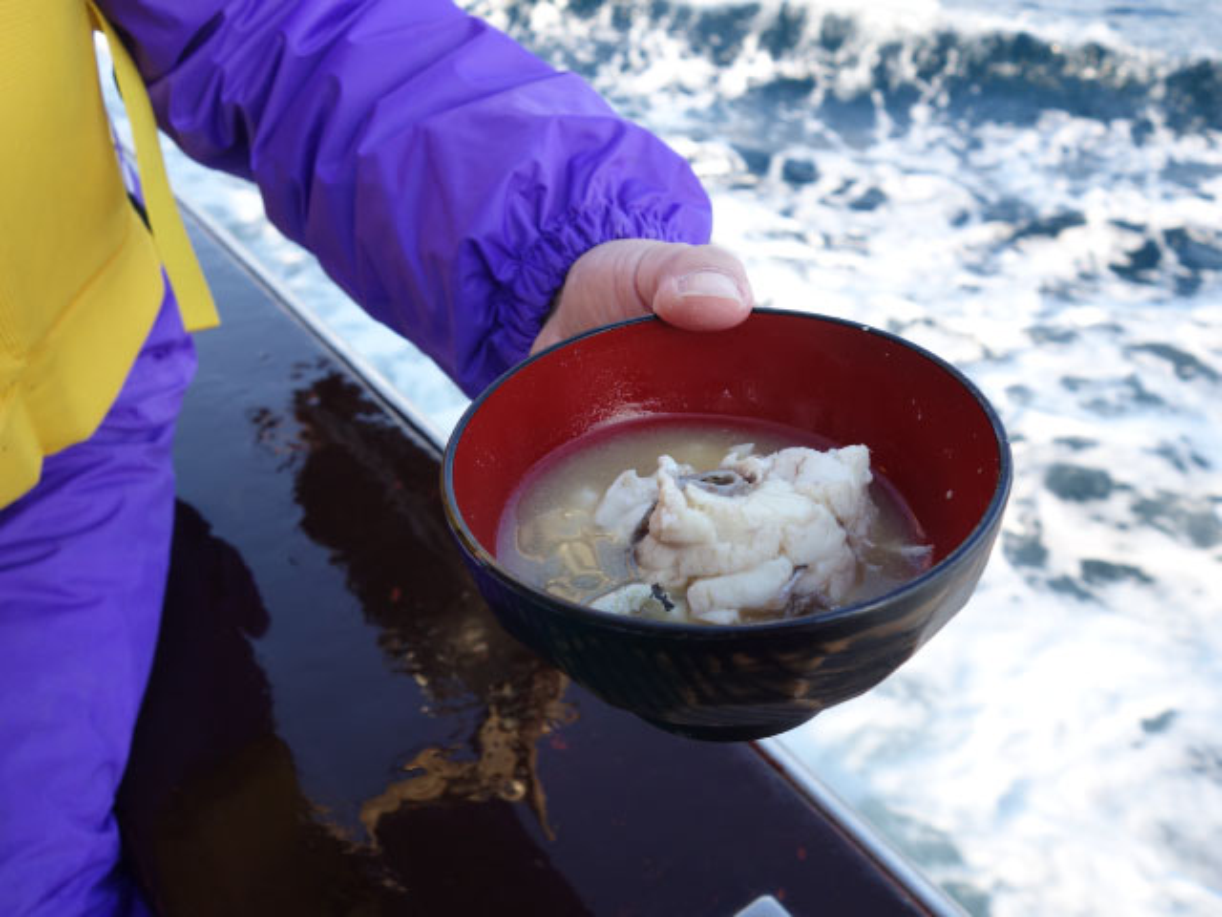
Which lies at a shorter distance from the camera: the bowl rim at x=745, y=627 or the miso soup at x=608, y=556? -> bowl rim
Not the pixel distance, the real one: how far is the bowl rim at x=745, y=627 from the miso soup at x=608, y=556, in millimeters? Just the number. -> 73
